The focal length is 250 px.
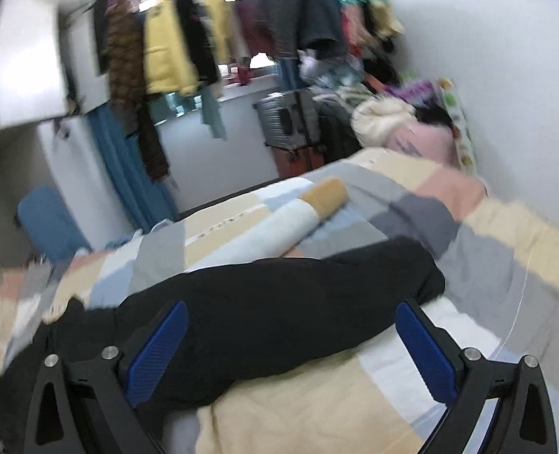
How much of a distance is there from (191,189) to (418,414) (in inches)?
87.00

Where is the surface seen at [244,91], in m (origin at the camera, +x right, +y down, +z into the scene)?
(-0.302, -1.125, 1.819)

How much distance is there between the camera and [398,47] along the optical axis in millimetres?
1270

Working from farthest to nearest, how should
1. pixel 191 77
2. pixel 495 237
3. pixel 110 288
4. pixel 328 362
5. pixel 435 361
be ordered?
pixel 191 77, pixel 110 288, pixel 495 237, pixel 328 362, pixel 435 361

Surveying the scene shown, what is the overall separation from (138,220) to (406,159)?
6.662 feet

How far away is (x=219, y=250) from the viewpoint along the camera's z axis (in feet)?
1.462

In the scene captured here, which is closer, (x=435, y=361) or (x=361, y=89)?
(x=435, y=361)

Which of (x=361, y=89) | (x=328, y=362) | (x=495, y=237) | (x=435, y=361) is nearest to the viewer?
(x=435, y=361)

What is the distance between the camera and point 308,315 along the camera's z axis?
28.1 centimetres

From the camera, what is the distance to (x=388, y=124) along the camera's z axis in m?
1.277

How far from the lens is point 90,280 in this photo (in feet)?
2.023

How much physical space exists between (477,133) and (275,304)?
1.562 meters

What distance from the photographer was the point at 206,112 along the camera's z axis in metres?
1.401

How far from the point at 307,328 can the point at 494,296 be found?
0.975 ft

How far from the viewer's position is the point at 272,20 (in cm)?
94.5

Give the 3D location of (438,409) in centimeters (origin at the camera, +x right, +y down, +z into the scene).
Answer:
(17.8, 20.9, 17.8)

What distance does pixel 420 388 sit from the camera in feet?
0.690

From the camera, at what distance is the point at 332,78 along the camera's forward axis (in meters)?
1.520

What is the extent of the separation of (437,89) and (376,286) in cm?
153.0

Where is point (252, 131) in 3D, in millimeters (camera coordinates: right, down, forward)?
(-243, -835, 2043)

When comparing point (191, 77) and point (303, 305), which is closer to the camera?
point (303, 305)

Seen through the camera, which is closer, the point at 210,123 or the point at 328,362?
the point at 328,362

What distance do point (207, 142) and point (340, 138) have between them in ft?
3.651
